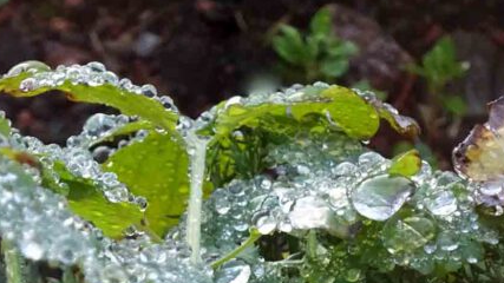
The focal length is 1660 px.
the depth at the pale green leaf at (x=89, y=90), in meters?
About 0.293m.
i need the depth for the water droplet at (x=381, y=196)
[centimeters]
About 29.0cm.
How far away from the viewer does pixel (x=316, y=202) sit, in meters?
About 0.290m.
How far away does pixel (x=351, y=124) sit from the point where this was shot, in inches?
About 12.5in.
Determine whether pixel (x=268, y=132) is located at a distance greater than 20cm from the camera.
Yes.
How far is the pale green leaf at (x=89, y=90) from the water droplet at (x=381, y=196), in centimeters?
About 5.5cm.
